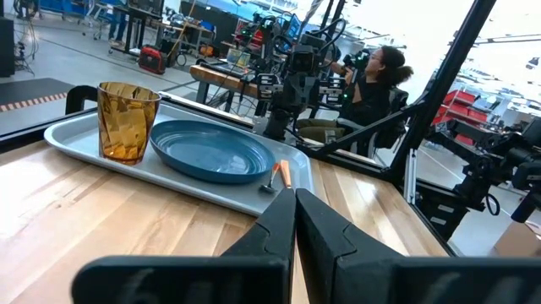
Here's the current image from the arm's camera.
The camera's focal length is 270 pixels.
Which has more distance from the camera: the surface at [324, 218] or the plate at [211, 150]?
plate at [211, 150]
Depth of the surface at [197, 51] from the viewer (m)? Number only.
5.14
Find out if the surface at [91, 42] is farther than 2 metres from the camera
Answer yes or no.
Yes
